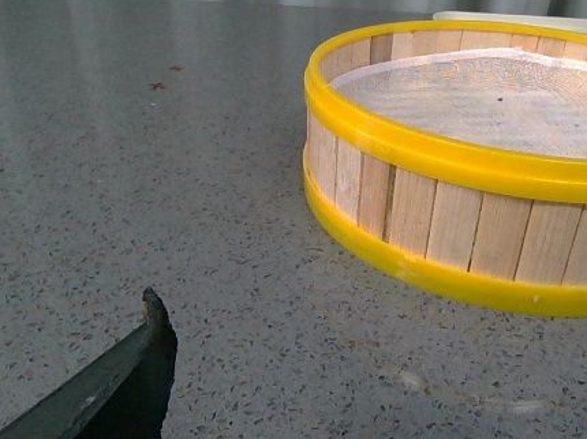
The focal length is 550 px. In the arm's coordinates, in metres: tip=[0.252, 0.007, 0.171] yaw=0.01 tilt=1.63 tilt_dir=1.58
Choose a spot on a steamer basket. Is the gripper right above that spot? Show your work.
Steamer basket: pixel (500, 228)
Where the gripper would land: below the picture
Offset right in the picture ≈ 0.049 m
Offset up in the picture ≈ 0.096 m
Picture right, in the arm's axes = (cos(yaw), sin(yaw)) = (cos(0.01), sin(0.01)) = (1.000, 0.010)
Picture up, in the arm's axes = (-sin(yaw), cos(yaw)) = (-0.010, 1.000)
Move = offset right × picture right + offset up × picture up = 0.049 × (1.000, 0.010) + 0.096 × (-0.010, 1.000) = (0.048, 0.096) m
Target = tip + move = (0.252, 0.007) + (0.048, 0.096) = (0.300, 0.103) m
Length of the move = √(0.048² + 0.096²) = 0.107 m
Lined up (within 0.02 m)? 0.107 ≥ 0.02, so no
